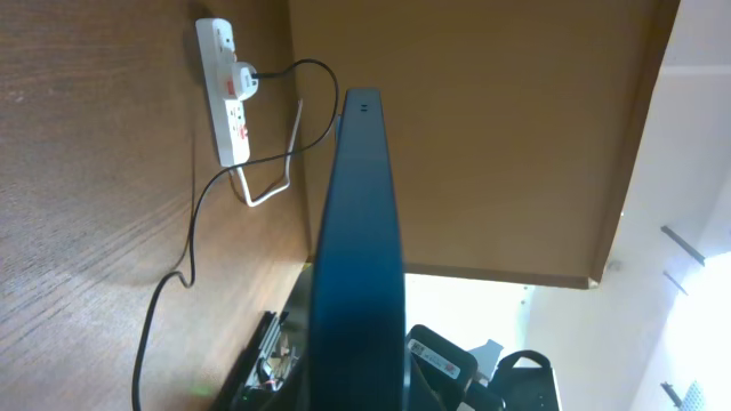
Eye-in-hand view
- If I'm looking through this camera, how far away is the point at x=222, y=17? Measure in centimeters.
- about 55.7 cm
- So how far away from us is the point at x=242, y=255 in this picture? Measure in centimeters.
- about 64.8 cm
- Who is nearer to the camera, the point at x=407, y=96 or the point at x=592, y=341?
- the point at x=407, y=96
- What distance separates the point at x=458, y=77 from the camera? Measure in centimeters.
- about 82.1 cm
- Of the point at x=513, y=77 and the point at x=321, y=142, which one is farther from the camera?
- the point at x=321, y=142
